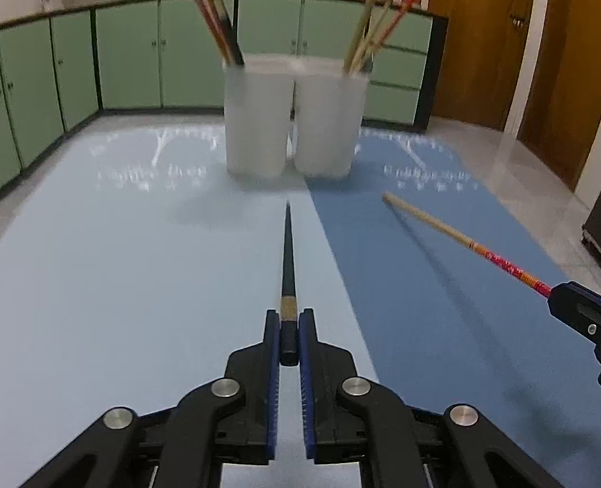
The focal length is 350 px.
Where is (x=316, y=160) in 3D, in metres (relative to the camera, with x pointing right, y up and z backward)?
(0.017, 0.091, -0.372)

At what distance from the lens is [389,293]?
0.834ft

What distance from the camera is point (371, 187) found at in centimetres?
37.6

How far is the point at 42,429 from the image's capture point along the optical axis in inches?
5.36

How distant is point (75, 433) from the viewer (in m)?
0.141

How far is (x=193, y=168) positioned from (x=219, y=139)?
0.263 feet

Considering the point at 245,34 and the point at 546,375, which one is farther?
the point at 245,34

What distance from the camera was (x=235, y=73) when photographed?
0.962ft

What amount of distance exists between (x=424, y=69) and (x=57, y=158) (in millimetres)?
2086

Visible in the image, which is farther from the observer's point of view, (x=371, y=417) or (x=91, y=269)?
(x=91, y=269)

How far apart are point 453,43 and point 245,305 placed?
103.60 inches

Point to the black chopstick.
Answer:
[288, 258]

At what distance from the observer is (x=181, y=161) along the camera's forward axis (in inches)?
15.24

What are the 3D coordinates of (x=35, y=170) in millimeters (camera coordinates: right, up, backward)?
(-1320, 355, -1333)

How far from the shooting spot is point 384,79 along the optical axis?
70.68 inches

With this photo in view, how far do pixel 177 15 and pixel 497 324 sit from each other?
2078 millimetres

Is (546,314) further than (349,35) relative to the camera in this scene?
No

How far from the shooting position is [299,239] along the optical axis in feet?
0.970
